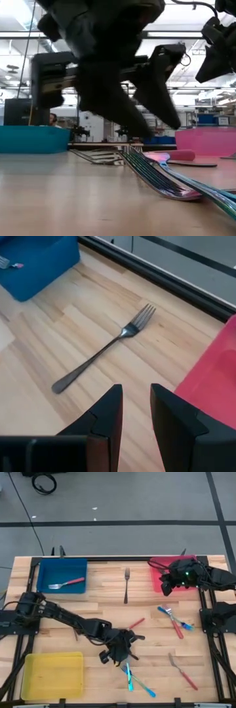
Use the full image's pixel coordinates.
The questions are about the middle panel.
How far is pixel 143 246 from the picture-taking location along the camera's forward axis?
5.770 ft

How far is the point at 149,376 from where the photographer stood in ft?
1.013

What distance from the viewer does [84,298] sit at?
41.3 cm

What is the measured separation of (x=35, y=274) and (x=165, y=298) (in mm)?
255

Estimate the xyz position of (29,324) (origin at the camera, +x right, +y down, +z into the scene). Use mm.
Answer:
(-169, -57, 407)

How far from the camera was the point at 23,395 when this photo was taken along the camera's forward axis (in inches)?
13.05

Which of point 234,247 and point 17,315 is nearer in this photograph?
point 17,315

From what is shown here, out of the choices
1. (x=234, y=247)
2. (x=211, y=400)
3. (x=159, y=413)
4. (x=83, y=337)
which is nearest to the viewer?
(x=159, y=413)

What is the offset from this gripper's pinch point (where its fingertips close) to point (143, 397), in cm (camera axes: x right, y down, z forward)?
(2.4, 4.0, 18.6)

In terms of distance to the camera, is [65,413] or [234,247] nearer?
[65,413]

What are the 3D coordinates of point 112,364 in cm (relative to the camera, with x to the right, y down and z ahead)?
(-0.9, 1.6, 33.1)

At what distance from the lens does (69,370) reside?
33.9 cm

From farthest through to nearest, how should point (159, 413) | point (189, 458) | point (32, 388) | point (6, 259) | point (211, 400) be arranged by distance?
point (6, 259) → point (32, 388) → point (211, 400) → point (159, 413) → point (189, 458)

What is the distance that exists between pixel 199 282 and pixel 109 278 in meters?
1.209

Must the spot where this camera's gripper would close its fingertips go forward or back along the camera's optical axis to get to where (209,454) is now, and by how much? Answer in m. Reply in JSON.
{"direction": "back", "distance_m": 0.054}

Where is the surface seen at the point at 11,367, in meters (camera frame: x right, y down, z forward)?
(-0.183, 0.023, 0.364)

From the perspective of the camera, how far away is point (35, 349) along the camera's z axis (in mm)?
373

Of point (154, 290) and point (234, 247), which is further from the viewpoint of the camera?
point (234, 247)

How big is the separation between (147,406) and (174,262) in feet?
5.081

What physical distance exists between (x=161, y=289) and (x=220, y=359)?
0.551ft

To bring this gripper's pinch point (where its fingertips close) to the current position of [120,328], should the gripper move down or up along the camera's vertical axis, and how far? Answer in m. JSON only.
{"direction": "up", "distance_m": 0.062}

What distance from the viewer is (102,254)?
0.469 m

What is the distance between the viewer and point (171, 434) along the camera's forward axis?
0.261 ft

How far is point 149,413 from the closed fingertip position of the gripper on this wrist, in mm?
186

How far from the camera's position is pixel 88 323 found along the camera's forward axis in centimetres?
38.0

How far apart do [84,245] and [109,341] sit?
285 mm

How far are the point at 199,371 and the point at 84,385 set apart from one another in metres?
0.167
